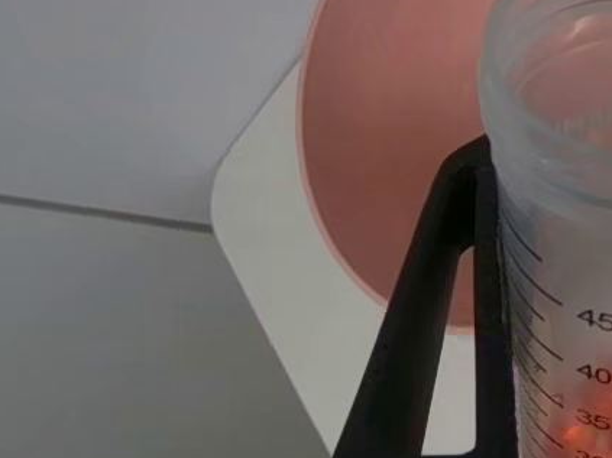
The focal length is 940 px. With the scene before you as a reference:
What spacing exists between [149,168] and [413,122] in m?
0.15

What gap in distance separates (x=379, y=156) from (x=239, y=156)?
140 millimetres

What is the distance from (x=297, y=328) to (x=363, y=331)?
0.124 feet

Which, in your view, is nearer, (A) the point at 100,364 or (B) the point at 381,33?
(B) the point at 381,33

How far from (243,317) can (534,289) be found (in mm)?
460

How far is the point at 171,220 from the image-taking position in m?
0.47

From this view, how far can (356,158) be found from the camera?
311 mm

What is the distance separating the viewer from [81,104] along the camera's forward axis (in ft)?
1.29

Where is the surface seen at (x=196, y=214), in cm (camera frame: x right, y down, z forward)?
(-4.9, -0.7, 47.2)

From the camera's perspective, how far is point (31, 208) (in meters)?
0.42

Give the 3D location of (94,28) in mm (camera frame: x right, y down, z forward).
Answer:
(-74, -74, 368)

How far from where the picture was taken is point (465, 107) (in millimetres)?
327

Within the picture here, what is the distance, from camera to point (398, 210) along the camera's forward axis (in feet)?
1.01

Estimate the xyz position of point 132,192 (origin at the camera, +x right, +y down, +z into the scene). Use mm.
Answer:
(-73, -16, 442)

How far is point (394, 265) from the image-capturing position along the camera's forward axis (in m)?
0.29

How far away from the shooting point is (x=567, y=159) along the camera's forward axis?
8.7 centimetres

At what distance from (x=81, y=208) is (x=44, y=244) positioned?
0.02 m

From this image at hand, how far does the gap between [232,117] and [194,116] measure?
0.72 inches

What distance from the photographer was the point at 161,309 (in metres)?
0.52
